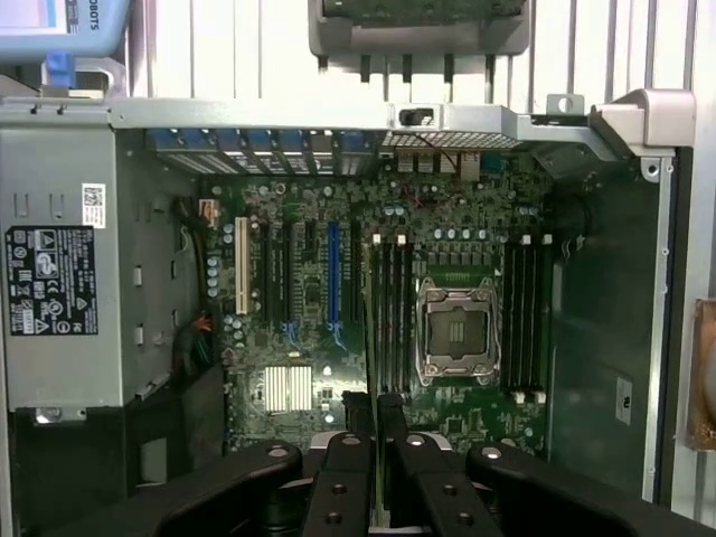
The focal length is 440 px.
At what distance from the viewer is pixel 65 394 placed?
0.844ft

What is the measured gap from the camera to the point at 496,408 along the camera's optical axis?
421 millimetres

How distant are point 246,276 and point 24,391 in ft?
0.583

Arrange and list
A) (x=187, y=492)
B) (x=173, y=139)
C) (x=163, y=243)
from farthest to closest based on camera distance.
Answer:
(x=163, y=243)
(x=173, y=139)
(x=187, y=492)

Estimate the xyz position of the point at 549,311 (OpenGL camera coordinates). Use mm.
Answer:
(183, -36, -417)

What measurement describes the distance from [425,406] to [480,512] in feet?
1.161

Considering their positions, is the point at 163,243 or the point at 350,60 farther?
the point at 350,60

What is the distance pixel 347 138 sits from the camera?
0.933ft

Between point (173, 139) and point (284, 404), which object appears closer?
point (173, 139)

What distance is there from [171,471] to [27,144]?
0.216 metres

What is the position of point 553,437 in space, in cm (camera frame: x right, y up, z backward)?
(18.6, -15.6, -41.5)

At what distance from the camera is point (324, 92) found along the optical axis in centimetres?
41.2

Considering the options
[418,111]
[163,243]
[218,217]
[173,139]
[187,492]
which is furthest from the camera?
[218,217]

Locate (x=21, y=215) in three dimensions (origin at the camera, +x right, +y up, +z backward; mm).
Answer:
(-191, 33, -248)

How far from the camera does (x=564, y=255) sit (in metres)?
0.398

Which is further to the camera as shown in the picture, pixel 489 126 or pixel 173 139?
pixel 173 139

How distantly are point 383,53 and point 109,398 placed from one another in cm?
36.2

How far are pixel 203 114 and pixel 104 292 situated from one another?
0.118 m

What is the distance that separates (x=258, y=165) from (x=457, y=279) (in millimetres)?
203

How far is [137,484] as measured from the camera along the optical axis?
272mm

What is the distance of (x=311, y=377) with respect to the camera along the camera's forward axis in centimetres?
40.4

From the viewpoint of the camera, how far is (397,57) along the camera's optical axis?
1.358ft

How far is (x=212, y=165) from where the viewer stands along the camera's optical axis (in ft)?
1.119
